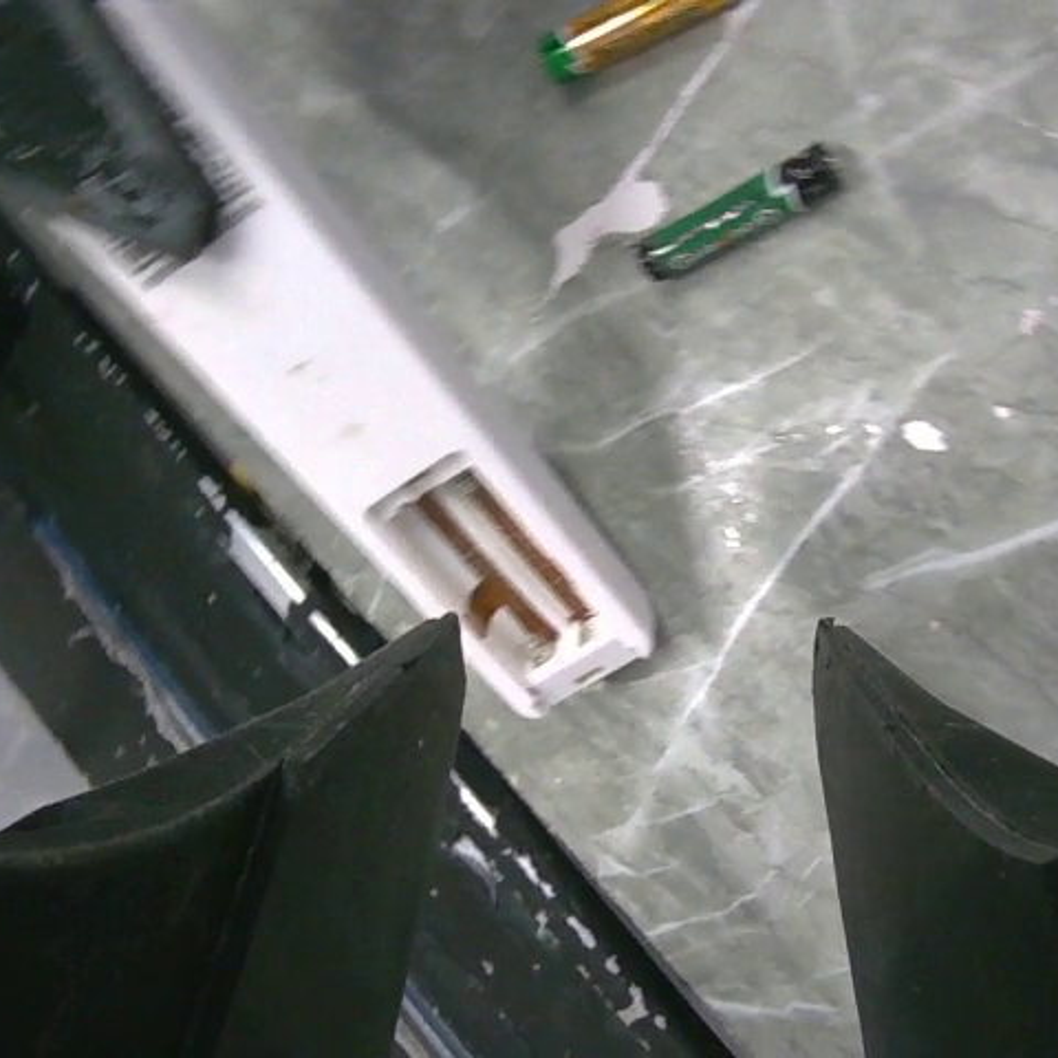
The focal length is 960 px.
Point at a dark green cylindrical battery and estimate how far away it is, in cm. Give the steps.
Position in the image: (799, 181)
Edges: (642, 263), (837, 164)
Apparent size = √((837 - 642)² + (263 - 164)²) = 219 px
True size ≈ 4.3 cm
Distance from the camera = focal length · true size / apparent size = 960 · 4.3 / 219 = 18.8 cm
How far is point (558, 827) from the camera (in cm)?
23.9
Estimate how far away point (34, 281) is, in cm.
29.1
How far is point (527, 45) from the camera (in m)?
0.21
